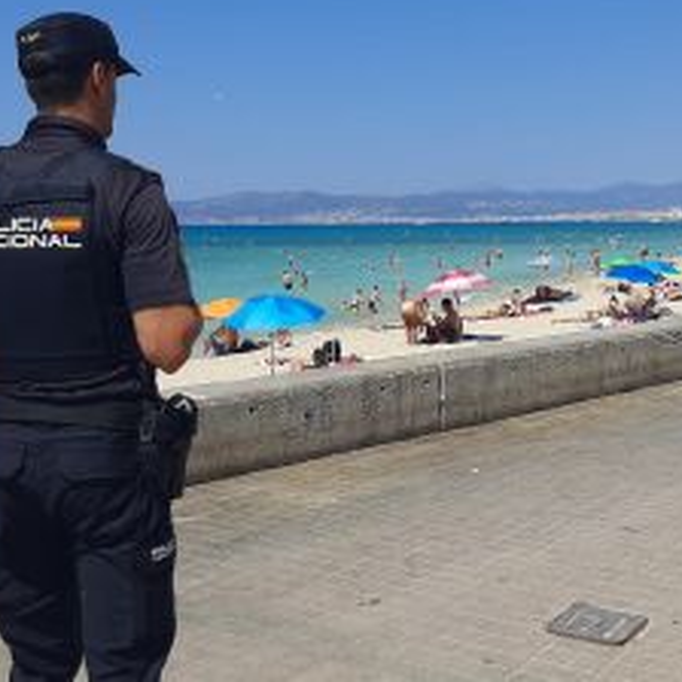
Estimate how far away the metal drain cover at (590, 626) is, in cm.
430.5
